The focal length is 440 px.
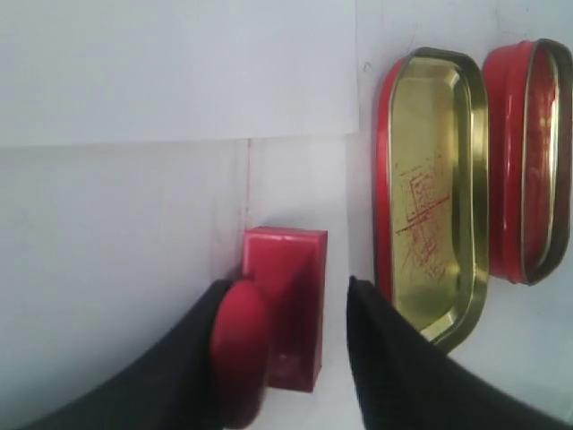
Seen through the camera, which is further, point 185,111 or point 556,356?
point 556,356

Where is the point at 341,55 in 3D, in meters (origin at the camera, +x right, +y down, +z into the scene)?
(0.020, -0.050, 0.158)

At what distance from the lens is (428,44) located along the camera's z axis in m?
0.20

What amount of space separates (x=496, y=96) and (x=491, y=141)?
2.3 centimetres

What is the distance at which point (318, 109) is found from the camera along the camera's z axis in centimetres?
15.1

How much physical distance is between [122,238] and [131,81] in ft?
0.12

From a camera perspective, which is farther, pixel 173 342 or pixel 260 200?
pixel 260 200

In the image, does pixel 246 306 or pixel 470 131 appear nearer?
pixel 246 306

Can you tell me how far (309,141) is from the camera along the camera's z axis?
149mm

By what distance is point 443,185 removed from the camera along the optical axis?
215 millimetres

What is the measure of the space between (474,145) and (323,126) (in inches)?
4.15

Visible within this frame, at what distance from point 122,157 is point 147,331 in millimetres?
45

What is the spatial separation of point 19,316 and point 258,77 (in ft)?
0.29

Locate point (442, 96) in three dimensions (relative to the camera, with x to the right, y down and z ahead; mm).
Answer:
(74, -46, 207)

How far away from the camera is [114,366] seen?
0.354 feet

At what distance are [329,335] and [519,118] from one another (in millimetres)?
146

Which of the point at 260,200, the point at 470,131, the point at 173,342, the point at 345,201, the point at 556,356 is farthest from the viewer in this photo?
the point at 556,356

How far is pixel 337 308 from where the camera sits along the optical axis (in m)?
0.16

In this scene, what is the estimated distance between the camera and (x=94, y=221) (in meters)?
0.10

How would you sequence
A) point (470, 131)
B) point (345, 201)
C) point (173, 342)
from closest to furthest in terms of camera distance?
point (173, 342) < point (345, 201) < point (470, 131)

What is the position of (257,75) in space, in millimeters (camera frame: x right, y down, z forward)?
(-8, -36, 133)

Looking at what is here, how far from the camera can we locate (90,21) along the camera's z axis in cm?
10.1

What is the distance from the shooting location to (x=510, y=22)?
0.26 meters
